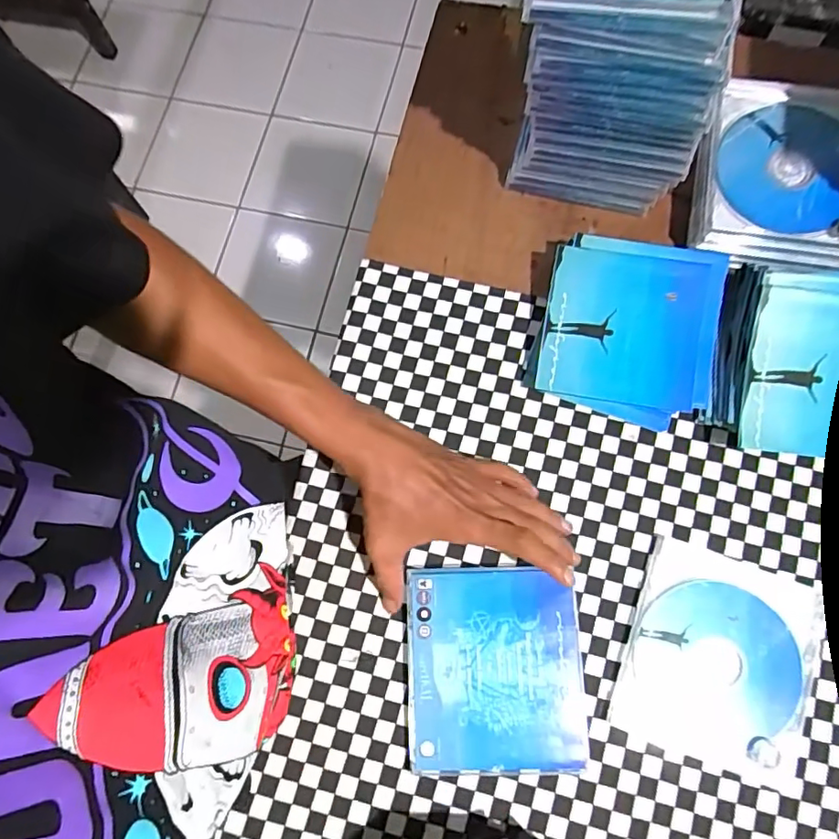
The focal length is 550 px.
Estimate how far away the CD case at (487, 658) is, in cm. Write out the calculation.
Endpoints: (497, 567), (497, 775)
True size ≈ 15.0 cm
Size in pixels = 775 - 567 = 208 px
Distance from the camera = focal length · true size / size in pixels = 550 · 15.0 / 208 = 39.7 cm
